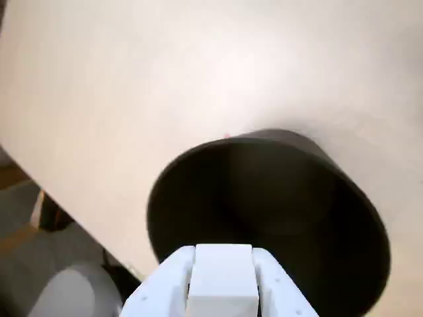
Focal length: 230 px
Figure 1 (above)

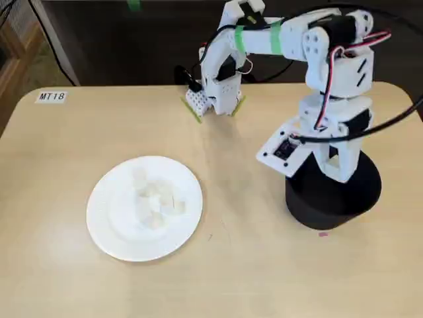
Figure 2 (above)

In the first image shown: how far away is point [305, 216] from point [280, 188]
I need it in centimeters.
about 3.6 centimeters
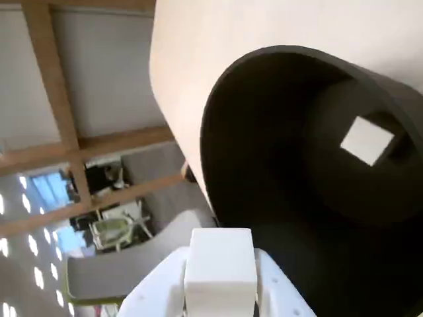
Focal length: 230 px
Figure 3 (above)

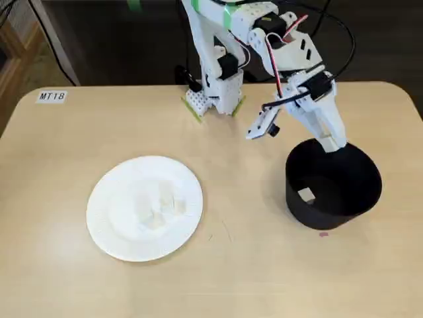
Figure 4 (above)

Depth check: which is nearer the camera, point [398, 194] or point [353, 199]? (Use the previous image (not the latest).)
point [398, 194]
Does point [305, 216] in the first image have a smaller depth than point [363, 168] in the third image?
no
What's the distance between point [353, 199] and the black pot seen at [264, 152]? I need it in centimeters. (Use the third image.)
about 7.5 centimeters
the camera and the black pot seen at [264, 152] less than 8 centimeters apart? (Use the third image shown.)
no
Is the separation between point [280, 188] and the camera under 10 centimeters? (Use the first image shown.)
no
